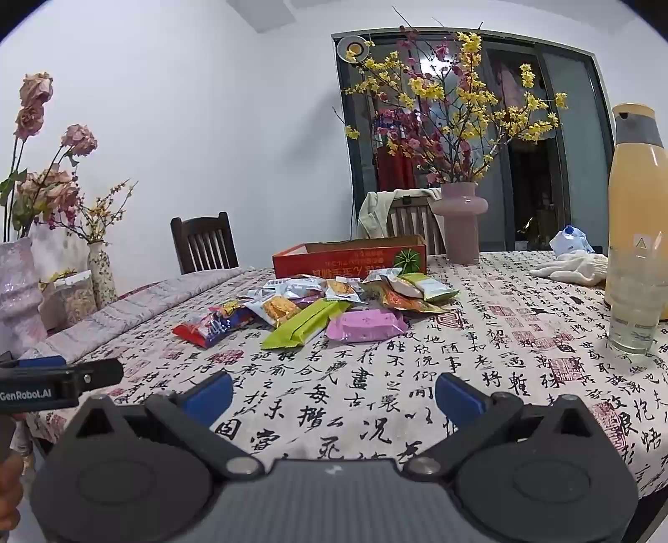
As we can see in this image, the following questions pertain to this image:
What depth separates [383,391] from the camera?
9.76 inches

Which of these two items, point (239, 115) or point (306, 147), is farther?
point (306, 147)

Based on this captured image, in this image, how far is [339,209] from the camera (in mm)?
2065

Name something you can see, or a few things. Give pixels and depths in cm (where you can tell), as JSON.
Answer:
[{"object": "red packet", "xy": [209, 324], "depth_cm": 39.2}, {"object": "glass", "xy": [635, 305]}, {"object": "white cloth", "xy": [572, 265], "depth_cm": 45.2}]

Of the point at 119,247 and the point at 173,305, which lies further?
the point at 119,247

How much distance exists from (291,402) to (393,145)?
68.4cm

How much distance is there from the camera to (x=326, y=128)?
1.939 m

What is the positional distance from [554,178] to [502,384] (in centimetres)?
308.6

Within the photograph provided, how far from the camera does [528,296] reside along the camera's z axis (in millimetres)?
420

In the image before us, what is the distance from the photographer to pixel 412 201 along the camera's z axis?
4.755 ft

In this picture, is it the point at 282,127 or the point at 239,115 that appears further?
the point at 282,127

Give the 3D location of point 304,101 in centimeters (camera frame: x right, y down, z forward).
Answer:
(-22.3, -142.9, 187.7)

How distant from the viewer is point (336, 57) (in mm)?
1793

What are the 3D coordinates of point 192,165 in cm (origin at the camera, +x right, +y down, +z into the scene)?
(-63.9, -61.1, 119.0)

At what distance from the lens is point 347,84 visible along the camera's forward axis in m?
1.859

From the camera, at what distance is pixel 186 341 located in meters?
0.403

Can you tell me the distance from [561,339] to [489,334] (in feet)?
0.288

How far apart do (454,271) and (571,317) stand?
1.066 feet
